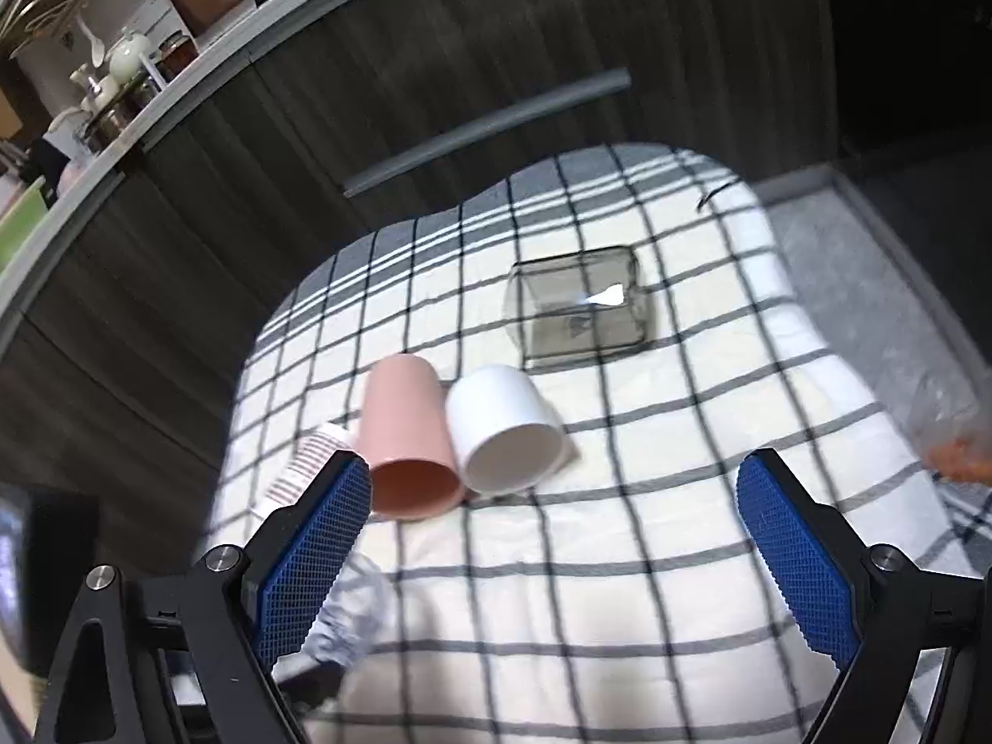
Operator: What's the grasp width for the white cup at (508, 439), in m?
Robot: Approx. 0.064 m
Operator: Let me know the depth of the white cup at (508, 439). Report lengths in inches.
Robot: Approx. 10.9 in
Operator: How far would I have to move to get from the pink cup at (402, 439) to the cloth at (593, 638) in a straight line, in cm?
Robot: Approx. 16.5 cm
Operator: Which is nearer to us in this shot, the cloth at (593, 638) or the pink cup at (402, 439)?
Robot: The cloth
